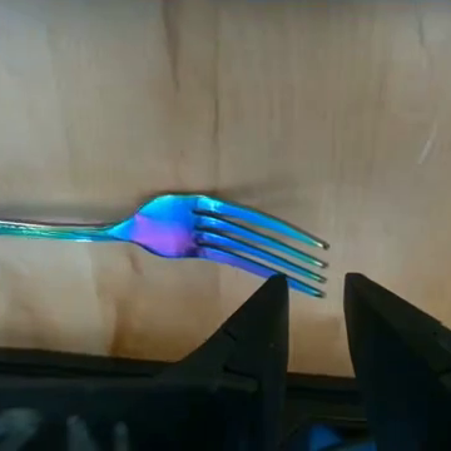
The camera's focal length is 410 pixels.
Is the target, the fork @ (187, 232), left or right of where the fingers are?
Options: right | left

left

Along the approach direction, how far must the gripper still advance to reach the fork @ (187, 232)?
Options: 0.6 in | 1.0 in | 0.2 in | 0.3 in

1.0 in

